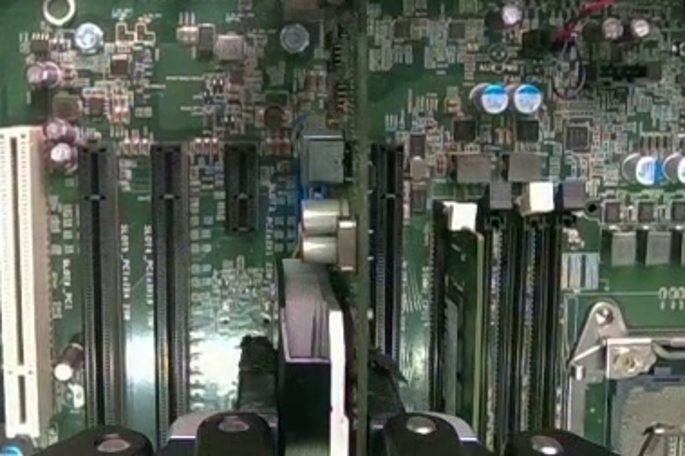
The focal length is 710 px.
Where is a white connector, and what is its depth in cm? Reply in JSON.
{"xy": [22, 218], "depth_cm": 19.3}
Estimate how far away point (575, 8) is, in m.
0.205
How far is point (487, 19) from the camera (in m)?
0.204
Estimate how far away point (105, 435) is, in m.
0.103
